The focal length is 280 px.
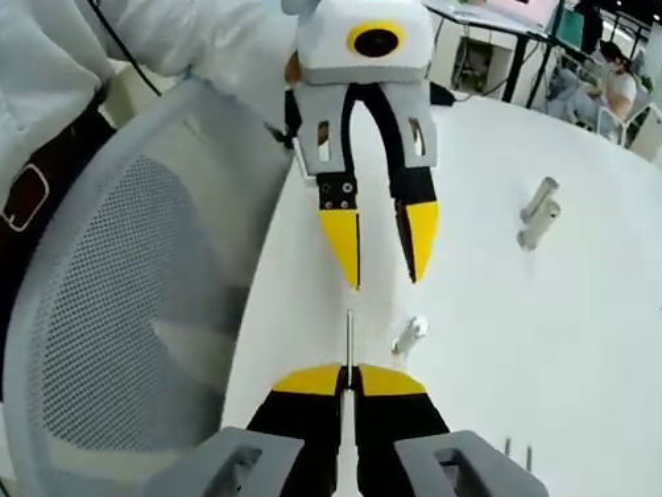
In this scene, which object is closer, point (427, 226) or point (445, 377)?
point (427, 226)

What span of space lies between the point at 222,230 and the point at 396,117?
218 millimetres

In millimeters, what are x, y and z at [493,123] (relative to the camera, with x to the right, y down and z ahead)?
(292, -226, 404)

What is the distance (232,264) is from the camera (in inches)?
11.96

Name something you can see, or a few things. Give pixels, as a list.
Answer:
- white coat (37, 41)

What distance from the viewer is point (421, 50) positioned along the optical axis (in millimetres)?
117

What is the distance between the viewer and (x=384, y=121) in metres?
0.165

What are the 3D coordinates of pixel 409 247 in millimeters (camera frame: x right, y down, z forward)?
(46, -1, 161)

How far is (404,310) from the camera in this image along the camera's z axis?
0.235 meters

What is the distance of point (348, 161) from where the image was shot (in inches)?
6.46

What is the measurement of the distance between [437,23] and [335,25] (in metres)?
1.830

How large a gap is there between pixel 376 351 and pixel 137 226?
0.230 metres

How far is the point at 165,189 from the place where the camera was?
0.225 m

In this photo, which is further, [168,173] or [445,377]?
[168,173]

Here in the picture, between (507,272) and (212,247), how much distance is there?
12.24 inches

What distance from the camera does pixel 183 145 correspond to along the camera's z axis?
9.37 inches

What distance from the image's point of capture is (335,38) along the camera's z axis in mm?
109

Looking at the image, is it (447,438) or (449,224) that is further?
(449,224)
